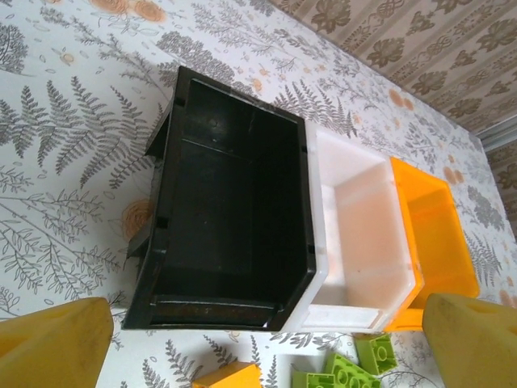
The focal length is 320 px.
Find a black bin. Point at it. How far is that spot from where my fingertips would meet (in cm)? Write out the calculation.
Where the fingertips would meet: pixel (267, 309), depth ~ 9.4 cm
Black bin: pixel (224, 246), depth ~ 28.3 cm
Ahead = object depth - fingertip depth = 28.3 - 9.4 = 18.9 cm
Right of the fingertips ~ -3.4 cm
Down from the fingertips ~ 1.2 cm
Distance = sqrt(ahead**2 + right**2 + down**2) = sqrt(18.9**2 + (-3.4)**2 + 1.2**2) = 19.2 cm
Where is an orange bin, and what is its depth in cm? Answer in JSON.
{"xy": [439, 250], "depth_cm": 40.9}
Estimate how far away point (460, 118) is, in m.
0.767
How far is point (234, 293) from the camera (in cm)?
27.1
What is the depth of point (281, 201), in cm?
28.3
